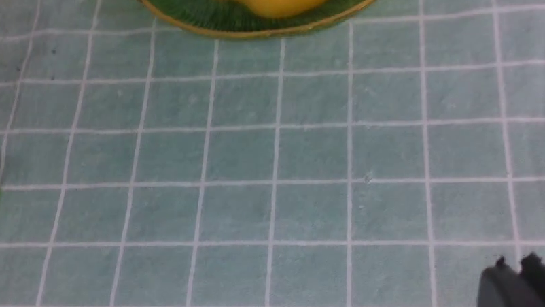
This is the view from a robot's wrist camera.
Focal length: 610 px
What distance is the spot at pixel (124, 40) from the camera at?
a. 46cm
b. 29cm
a.
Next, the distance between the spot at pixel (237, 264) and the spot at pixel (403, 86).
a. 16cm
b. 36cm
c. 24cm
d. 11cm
a.
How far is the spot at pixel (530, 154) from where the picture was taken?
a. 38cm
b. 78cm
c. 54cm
a.
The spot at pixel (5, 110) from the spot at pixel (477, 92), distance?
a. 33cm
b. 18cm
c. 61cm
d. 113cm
a.
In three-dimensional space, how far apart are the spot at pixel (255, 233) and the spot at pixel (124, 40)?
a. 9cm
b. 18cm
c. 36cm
b.
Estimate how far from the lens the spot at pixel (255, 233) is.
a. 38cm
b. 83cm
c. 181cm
a.
